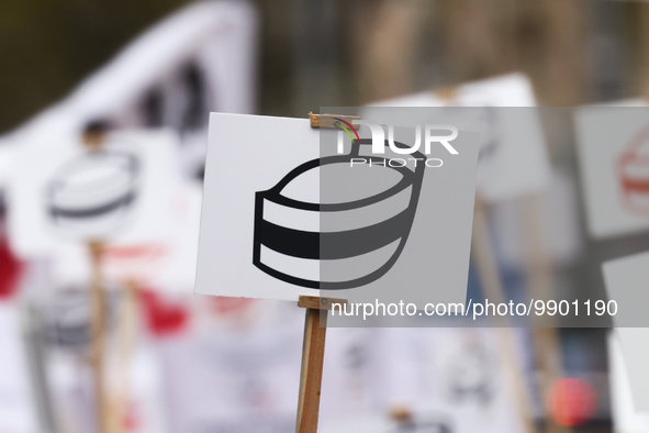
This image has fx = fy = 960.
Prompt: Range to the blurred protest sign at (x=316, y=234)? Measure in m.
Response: 1.49m

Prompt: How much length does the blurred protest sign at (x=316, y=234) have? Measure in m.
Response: 0.41m

